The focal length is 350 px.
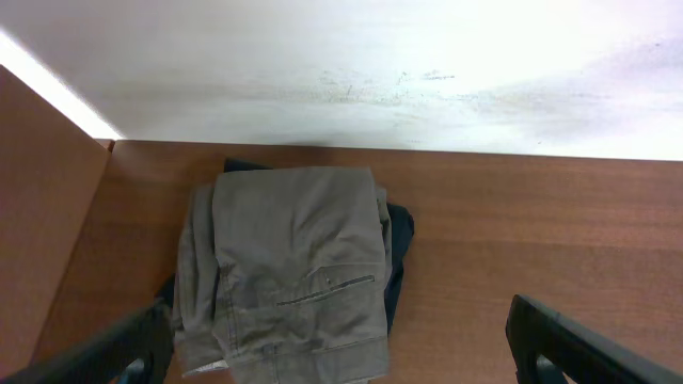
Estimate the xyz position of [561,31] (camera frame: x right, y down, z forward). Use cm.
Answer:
(22.4, -16.5, 35.1)

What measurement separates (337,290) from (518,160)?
1.236 feet

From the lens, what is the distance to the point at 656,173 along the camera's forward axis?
548 mm

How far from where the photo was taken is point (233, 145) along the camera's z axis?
0.602 meters

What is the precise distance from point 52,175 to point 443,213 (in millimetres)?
579

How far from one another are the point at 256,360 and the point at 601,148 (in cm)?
58.5

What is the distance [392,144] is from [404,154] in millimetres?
29

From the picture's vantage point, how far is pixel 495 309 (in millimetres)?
472

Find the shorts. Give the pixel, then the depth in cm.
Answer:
[294,266], 41.9 cm

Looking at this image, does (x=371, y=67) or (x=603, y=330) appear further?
(x=603, y=330)

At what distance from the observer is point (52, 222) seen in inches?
19.66

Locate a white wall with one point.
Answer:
(428,64)

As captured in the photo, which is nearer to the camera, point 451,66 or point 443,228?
point 451,66

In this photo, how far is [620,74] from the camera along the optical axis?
15.63 inches

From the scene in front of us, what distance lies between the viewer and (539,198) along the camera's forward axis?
537 mm

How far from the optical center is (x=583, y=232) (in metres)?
0.512

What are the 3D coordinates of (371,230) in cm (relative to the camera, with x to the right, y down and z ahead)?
(3.4, 4.6, 41.7)

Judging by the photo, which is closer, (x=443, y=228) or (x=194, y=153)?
(x=443, y=228)

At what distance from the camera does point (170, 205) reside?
1.833 feet
